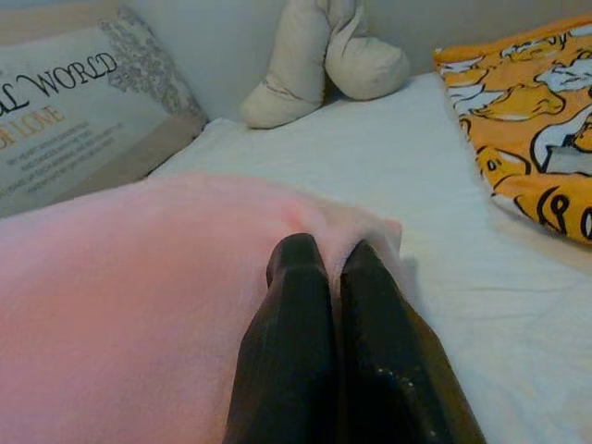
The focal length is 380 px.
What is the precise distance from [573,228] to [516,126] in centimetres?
29.0

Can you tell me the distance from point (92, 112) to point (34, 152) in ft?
0.64

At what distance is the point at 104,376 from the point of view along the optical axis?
8.0 centimetres

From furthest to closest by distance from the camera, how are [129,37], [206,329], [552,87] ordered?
[129,37] → [552,87] → [206,329]

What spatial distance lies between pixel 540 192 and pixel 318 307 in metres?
0.38

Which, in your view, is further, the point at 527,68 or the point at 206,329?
the point at 527,68

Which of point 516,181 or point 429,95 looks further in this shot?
point 429,95

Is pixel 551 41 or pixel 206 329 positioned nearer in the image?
pixel 206 329

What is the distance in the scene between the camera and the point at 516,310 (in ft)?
1.01

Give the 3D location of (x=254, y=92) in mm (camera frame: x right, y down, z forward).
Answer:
(-114, -364, 1068)

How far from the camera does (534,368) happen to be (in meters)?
0.26

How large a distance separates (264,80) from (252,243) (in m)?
1.05

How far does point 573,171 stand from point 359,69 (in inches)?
24.41

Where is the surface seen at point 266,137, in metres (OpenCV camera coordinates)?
(-0.072, -0.214, 0.963)

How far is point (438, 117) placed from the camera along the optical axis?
2.383 feet

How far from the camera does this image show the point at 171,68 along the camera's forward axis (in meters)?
1.24

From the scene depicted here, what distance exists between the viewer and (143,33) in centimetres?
118.6

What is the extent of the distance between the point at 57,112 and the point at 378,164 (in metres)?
0.75

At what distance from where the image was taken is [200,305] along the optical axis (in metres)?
0.09

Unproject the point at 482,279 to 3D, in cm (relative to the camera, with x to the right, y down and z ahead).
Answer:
(17.3, 5.4, 34.7)

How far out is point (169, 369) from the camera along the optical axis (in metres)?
0.08

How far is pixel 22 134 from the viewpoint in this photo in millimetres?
793

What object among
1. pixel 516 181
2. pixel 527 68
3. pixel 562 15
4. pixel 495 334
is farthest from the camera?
pixel 562 15
